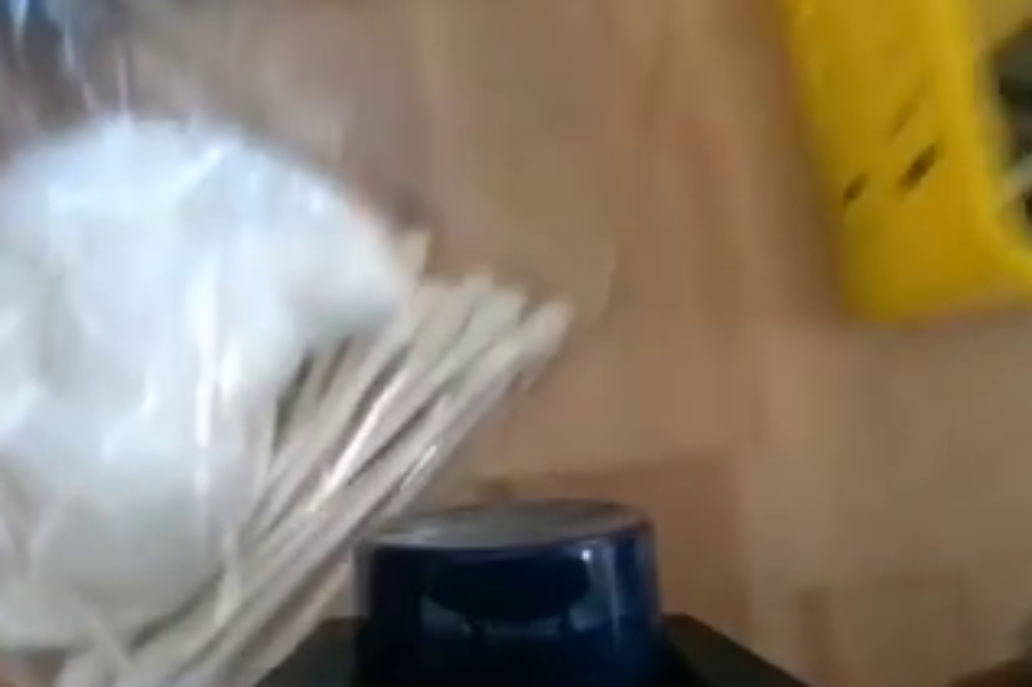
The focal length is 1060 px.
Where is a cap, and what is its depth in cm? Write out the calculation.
Position in the image: (506, 587)
Endpoints: (358, 646), (657, 623)
Size in the image = √((657 − 358)² + (646 − 623)²) = 300 px
True size ≈ 2.6 cm
Depth = focal length × true size / size in the image = 1060 × 2.6 / 300 = 9.2 cm
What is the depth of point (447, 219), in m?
0.154
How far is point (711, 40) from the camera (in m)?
0.162
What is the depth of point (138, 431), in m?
0.123
